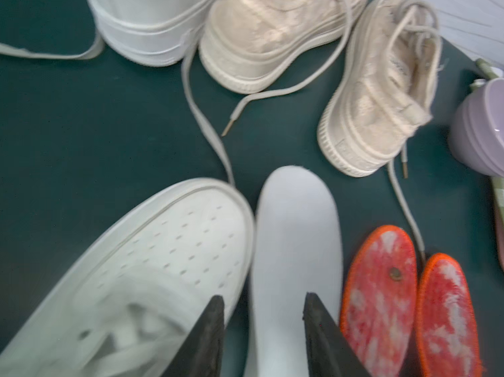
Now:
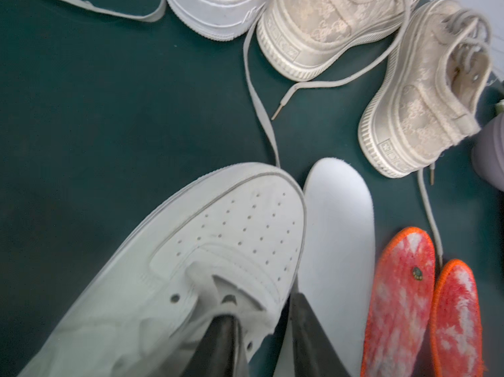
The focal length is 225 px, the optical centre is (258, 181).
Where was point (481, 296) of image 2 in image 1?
[472, 289]
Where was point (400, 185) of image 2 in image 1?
[370, 182]
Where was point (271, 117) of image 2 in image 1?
[221, 133]
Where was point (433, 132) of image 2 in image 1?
[384, 126]
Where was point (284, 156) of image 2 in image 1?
[238, 170]
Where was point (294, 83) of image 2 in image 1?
[244, 96]
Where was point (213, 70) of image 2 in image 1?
[158, 96]
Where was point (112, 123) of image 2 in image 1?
[54, 162]
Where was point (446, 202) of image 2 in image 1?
[424, 194]
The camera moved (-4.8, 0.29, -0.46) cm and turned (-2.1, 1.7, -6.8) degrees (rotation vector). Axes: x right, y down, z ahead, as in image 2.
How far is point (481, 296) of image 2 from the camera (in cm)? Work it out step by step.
Same point in image 1: (472, 289)
Lens distortion: small, but non-square pixels can throw off triangulation
Estimated depth ≈ 28.0 cm
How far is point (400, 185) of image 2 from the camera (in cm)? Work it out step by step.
Same point in image 1: (370, 182)
Lens distortion: small
Without the rotation = (370, 182) rotated by (2.1, -1.7, 6.8) degrees = (361, 186)
Disparity in x = 361 − 400 = -39 px
Pixels from centre = 361 − 258 = 103 px
Depth = (focal length × move right − pixels from centre × move ahead) / disparity = (225 × (-4.8) − 103 × (-0.46)) / (-39) = (-1080 − (-47.38)) / (-39) = -1032.62 / (-39) = 26.5 cm
